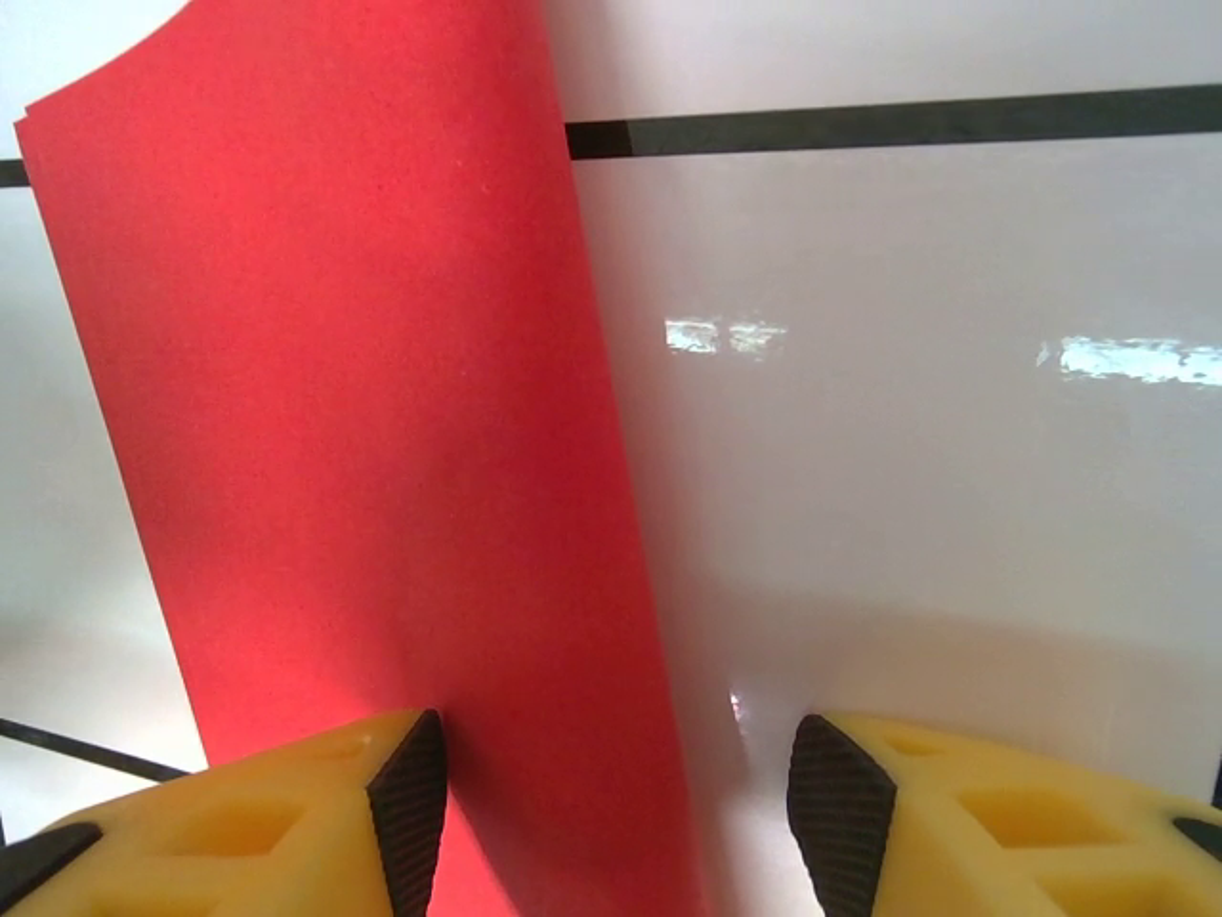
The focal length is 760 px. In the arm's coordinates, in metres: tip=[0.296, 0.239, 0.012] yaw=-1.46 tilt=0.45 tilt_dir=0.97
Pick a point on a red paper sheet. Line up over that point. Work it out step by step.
Red paper sheet: pixel (308, 201)
Where the gripper would land: (628, 743)
Error right in the image ≈ -0.040 m
Error up in the image ≈ 0.068 m
Image right, in the arm's axes = (cos(yaw), sin(yaw)) = (cos(-1.46), sin(-1.46)) = (0.111, -0.994)
Image up, in the arm's axes = (-sin(yaw), cos(yaw)) = (0.994, 0.111)
Move = error right * image right + error up * image up = -0.040 * (0.111, -0.994) + 0.068 * (0.994, 0.111) = (0.063, 0.047) m
Goal = tip + move = (0.296, 0.239) + (0.063, 0.047) = (0.359, 0.286) m
Distance to move = sqrt(0.063^2 + 0.047^2) = 0.079 m
Lined up before the move (within 0.02 m)? 0.079 >= 0.02, so no
